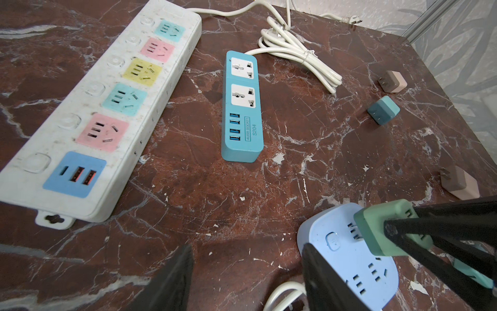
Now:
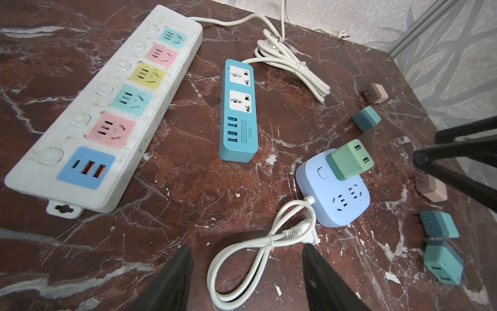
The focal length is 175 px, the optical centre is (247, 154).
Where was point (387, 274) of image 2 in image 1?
[412, 283]
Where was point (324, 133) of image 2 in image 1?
[337, 128]
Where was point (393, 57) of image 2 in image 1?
[411, 41]
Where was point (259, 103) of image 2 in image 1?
[264, 97]
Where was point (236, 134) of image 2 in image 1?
[239, 131]
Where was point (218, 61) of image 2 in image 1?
[219, 53]
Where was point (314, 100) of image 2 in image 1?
[324, 92]
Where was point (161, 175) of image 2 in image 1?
[159, 179]
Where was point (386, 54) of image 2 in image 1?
[403, 38]
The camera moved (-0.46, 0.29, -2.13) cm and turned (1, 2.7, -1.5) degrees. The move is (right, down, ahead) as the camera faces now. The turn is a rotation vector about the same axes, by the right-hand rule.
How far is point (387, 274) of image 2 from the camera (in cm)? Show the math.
In image 1: (412, 283)
Lens distortion: small, but non-square pixels can throw off triangulation
Depth by eye ~ 26.1 cm
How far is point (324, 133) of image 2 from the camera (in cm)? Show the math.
In image 1: (337, 128)
Lens distortion: small
With the camera's turn undone = (337, 128) rotated by (-1, -2.7, 1.5) degrees = (327, 134)
Shift in x = 327 - 324 = 3 px, too small to triangulate
Depth by eye ~ 34.1 cm
